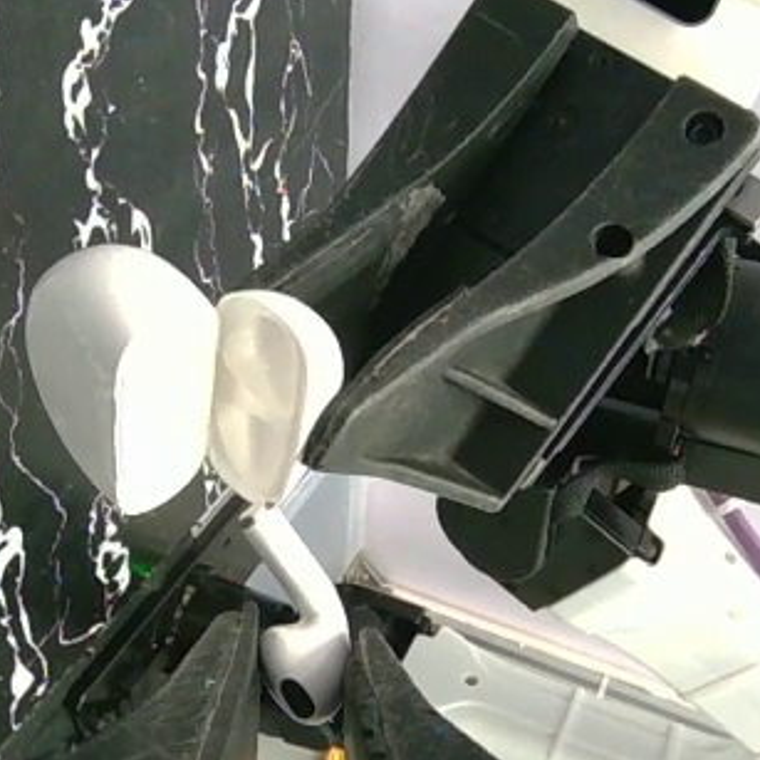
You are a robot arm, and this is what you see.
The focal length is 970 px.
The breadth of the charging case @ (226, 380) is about 0.050 metres.
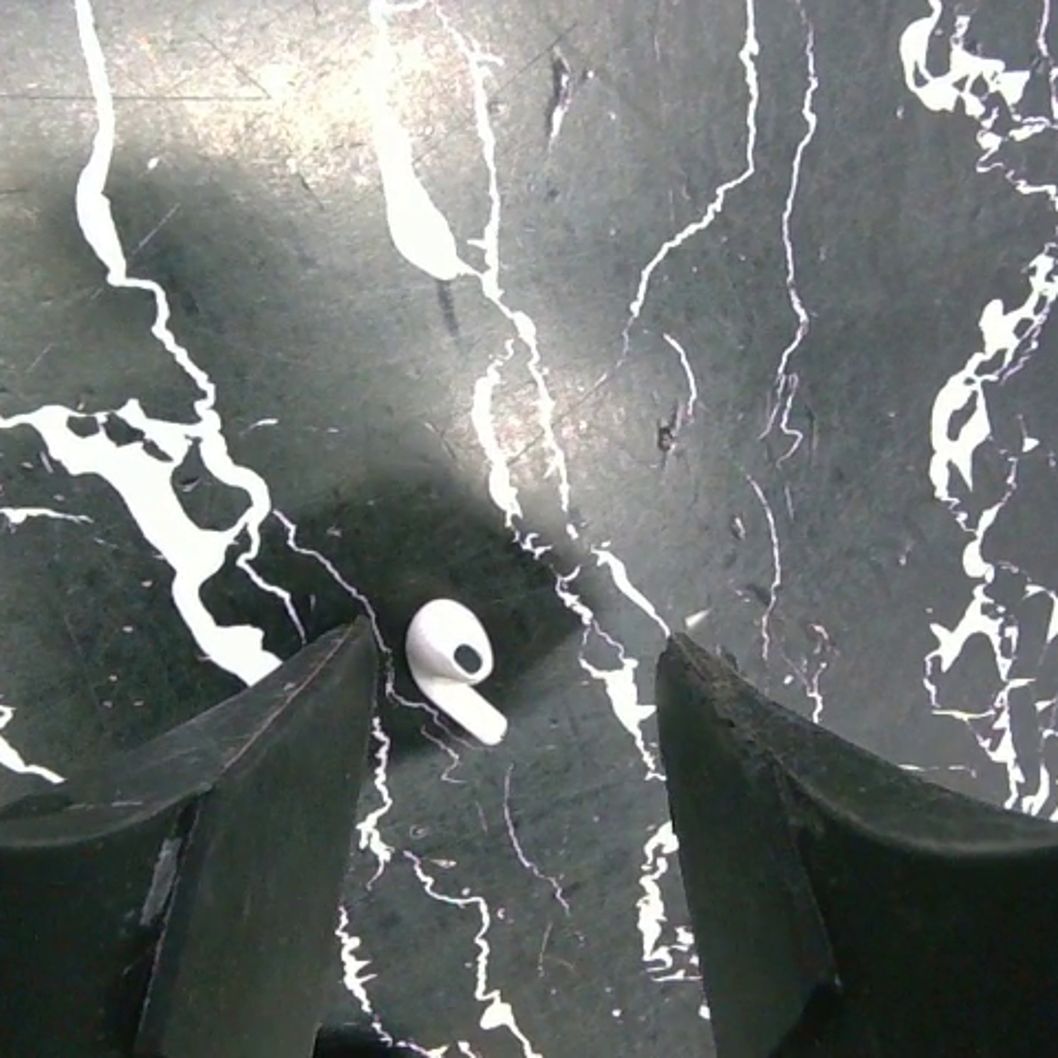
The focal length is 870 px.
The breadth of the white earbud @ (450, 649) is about 0.015 metres.
